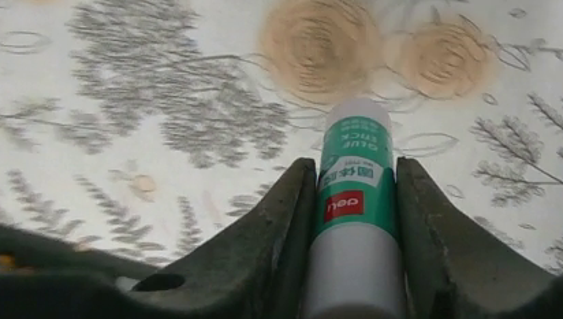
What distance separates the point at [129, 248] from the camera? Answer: 25.8 cm
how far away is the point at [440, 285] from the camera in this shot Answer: 7.4 cm
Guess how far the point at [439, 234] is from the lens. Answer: 9.3 cm
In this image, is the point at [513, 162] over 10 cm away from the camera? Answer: yes
